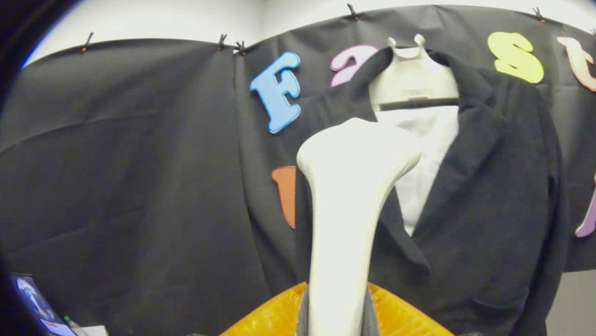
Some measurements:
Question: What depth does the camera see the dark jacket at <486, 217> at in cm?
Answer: The depth is 21.5cm.

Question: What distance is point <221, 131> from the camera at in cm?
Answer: Estimated at 93.3cm.

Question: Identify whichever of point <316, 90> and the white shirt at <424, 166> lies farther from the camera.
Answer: Point <316, 90> is deeper.

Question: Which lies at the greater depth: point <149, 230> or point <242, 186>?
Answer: Point <242, 186> sits farther back.

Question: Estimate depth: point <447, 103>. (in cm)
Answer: Around 27.2cm.

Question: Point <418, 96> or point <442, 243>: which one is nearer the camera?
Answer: Point <442, 243>.

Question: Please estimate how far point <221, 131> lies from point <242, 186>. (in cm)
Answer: The distance is about 27.8cm.

